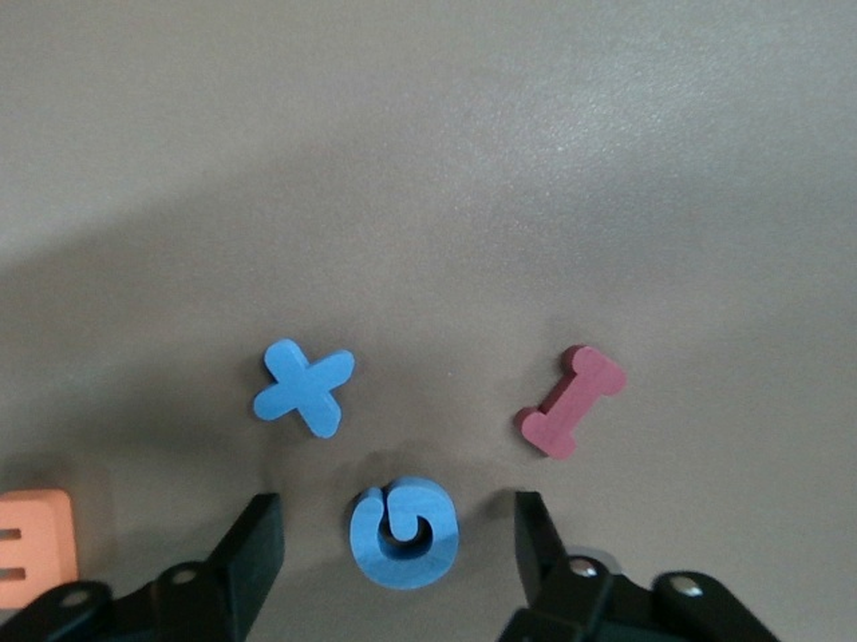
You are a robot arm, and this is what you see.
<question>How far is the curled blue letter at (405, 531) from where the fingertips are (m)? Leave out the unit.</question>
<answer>0.014</answer>
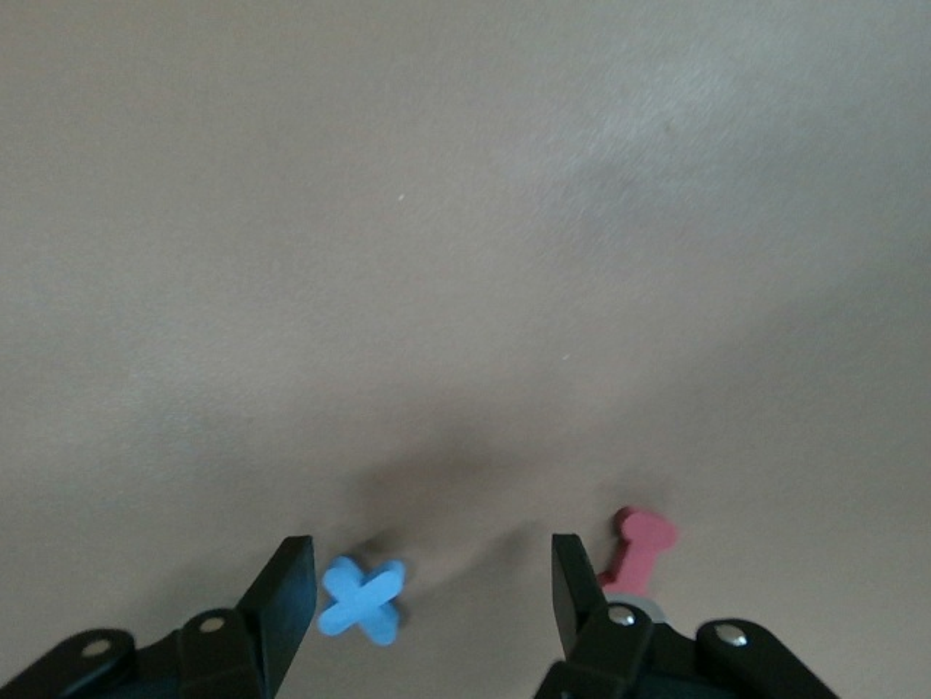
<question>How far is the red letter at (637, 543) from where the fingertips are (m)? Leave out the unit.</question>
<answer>0.064</answer>
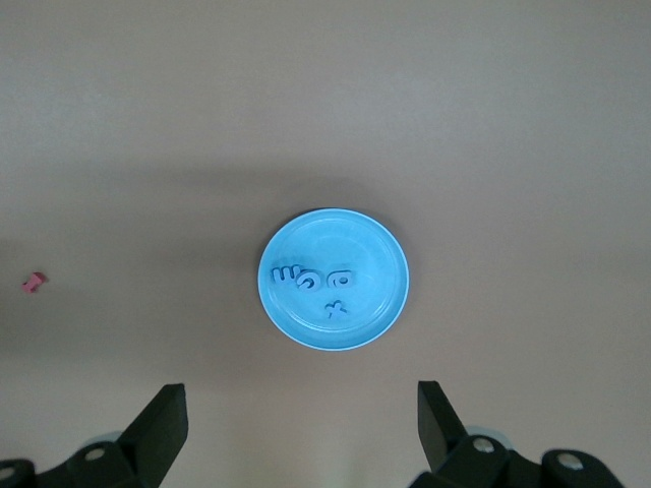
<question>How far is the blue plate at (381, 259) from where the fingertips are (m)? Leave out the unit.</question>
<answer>0.375</answer>
